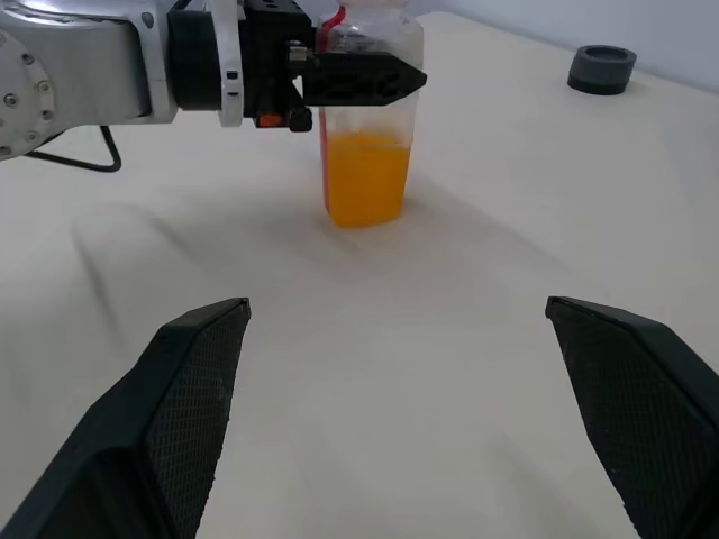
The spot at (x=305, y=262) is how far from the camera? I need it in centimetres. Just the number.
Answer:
31
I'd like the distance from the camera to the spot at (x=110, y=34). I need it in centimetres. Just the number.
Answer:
21
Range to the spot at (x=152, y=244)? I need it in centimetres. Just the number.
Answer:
32
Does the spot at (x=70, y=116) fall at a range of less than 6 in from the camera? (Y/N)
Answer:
N
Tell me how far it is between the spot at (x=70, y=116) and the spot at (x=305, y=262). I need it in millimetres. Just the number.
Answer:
157
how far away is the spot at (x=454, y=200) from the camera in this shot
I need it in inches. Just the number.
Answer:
14
